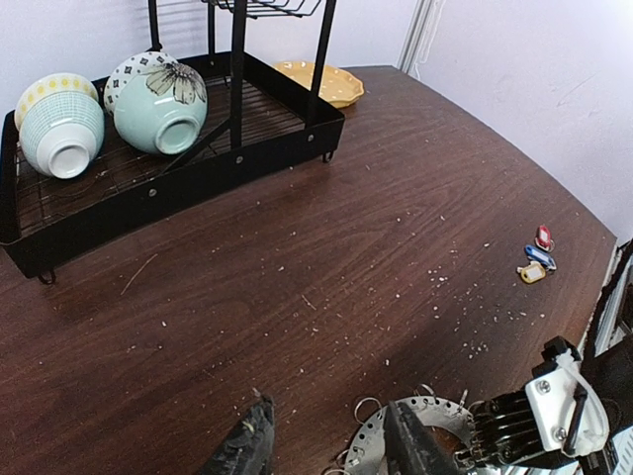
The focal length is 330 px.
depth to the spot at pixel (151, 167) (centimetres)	36.4
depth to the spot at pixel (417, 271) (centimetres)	34.7
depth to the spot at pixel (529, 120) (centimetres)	62.8
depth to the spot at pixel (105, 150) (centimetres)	36.7
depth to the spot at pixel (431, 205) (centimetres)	42.5
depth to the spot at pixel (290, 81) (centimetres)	44.6
